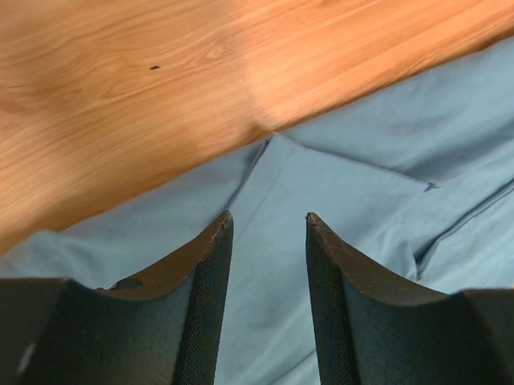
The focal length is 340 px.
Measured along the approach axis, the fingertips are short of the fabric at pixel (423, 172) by 3.4 in.
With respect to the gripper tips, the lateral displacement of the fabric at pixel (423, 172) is 4.5 in to the right.
